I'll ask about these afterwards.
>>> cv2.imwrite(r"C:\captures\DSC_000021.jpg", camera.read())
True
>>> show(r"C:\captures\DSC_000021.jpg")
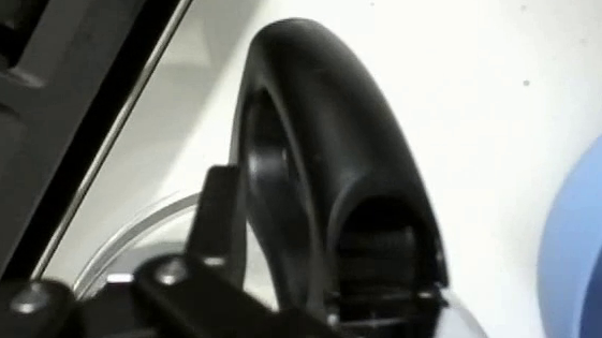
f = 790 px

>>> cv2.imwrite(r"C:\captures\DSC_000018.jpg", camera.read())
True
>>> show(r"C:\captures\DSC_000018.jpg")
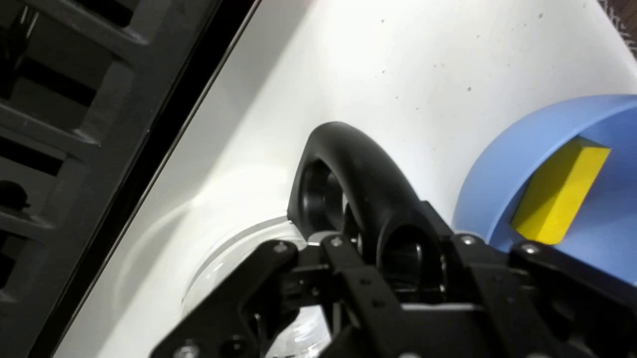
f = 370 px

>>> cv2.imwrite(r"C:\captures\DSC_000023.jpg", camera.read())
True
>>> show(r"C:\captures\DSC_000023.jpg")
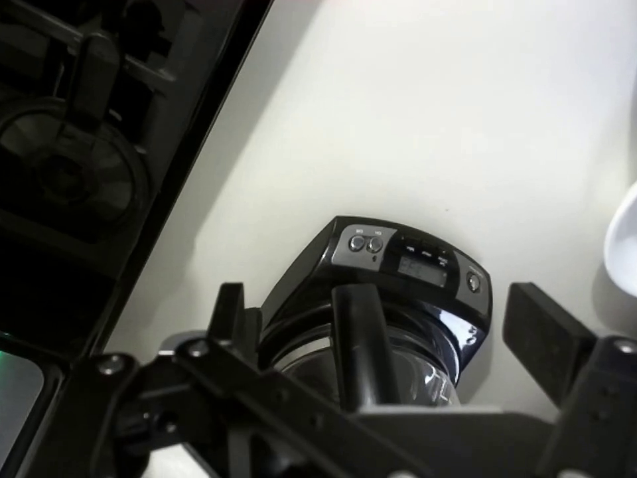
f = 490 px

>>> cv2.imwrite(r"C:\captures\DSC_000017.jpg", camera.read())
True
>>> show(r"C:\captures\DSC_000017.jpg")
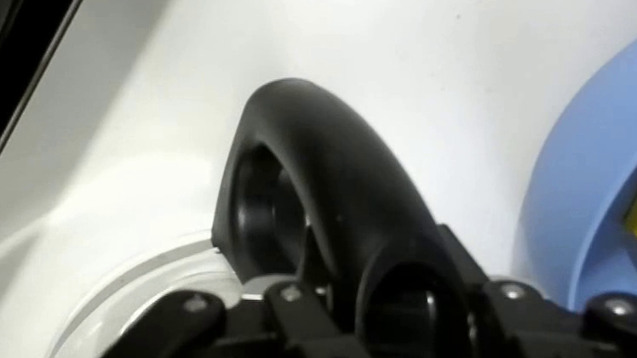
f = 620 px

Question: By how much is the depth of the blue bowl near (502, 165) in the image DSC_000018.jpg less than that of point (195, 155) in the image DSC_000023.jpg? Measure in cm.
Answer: 11.8 cm

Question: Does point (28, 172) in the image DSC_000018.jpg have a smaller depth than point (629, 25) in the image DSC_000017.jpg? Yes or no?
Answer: Yes

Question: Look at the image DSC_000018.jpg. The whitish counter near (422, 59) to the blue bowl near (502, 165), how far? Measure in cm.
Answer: 7.9 cm

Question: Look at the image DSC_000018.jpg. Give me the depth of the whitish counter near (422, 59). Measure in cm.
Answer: 21.9 cm

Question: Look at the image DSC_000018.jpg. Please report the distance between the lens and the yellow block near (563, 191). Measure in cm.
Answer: 25.7 cm

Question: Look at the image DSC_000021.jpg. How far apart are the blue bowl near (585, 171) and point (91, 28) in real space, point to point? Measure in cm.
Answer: 19.4 cm

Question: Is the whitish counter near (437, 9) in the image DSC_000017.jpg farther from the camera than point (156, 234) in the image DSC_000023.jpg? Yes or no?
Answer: No

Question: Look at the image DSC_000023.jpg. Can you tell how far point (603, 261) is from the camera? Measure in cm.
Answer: 40.4 cm

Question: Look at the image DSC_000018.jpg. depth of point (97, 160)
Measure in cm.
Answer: 16.7 cm

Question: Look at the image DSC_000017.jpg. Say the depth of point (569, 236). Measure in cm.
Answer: 21.4 cm

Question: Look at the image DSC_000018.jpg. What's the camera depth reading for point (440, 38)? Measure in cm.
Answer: 21.6 cm

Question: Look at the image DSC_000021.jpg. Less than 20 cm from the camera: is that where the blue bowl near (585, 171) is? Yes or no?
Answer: No

